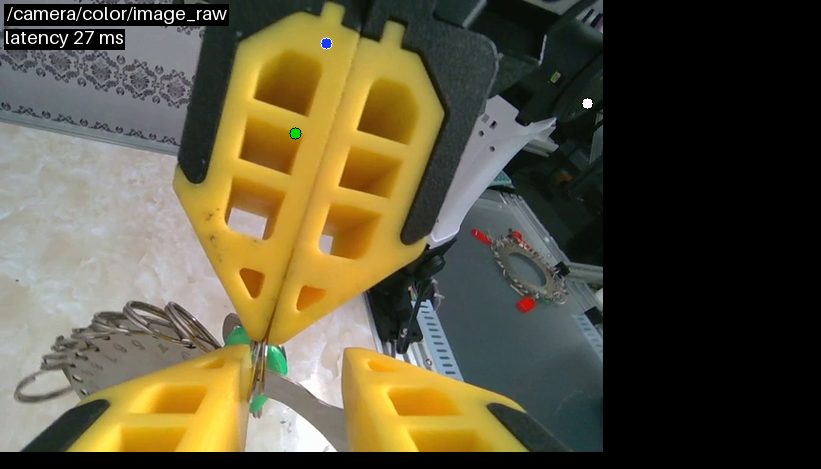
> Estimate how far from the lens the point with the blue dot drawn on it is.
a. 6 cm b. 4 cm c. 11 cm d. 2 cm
a.
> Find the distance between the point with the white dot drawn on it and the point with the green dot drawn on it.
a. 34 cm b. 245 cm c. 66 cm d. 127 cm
a.
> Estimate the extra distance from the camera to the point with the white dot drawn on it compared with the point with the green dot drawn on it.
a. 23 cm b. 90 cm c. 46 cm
a.
